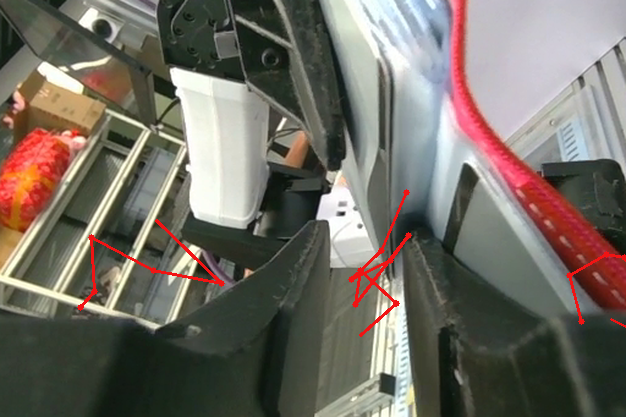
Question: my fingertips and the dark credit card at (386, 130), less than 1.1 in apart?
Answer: Nope

